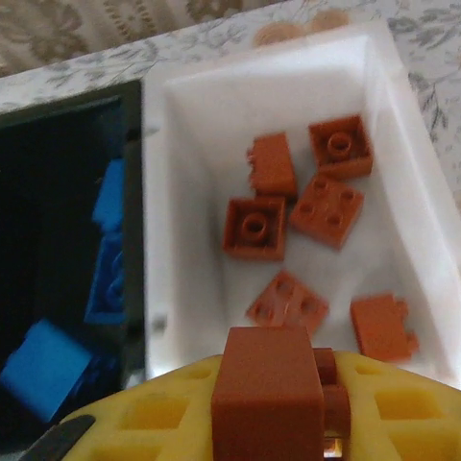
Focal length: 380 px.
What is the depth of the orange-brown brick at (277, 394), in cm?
6.2
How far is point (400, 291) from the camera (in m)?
0.200
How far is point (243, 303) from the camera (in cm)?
21.3
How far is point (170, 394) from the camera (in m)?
0.071
